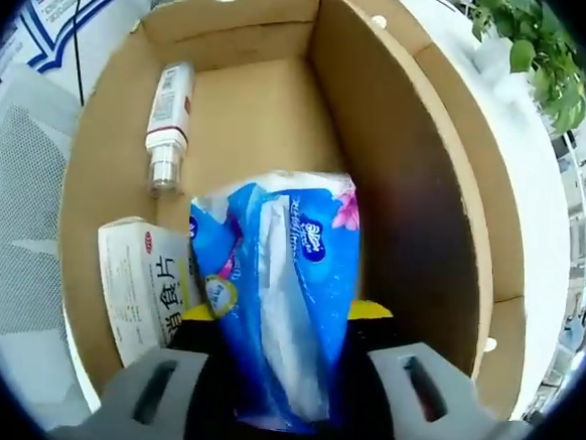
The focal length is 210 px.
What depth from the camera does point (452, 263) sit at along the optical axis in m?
0.066

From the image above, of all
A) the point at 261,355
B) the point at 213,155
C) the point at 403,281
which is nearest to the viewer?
the point at 261,355

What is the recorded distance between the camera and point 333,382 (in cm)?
6.2

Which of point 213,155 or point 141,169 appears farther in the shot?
point 213,155

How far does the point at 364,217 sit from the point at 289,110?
104 mm

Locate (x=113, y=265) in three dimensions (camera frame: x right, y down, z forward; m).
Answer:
(-0.078, 0.022, 0.067)

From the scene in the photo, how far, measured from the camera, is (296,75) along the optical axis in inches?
6.49

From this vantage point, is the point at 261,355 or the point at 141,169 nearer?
the point at 261,355

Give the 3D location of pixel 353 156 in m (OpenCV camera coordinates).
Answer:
(0.042, -0.043, 0.138)

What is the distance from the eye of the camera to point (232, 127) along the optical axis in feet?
0.491

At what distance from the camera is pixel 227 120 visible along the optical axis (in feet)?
0.493

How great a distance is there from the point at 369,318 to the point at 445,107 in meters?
0.216

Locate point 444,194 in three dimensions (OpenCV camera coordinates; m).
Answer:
(0.059, -0.009, 0.067)

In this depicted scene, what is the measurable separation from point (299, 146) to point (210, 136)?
0.069 metres

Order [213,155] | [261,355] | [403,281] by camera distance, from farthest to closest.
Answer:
[213,155] → [403,281] → [261,355]

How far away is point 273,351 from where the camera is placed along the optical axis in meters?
0.064

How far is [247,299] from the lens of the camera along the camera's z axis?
0.237ft

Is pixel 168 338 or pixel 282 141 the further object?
pixel 282 141

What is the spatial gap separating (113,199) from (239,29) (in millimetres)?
162

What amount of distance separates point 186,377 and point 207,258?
0.052 metres

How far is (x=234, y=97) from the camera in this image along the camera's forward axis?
155mm

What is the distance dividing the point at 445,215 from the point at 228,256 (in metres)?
0.090

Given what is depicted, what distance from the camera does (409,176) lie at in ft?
0.286
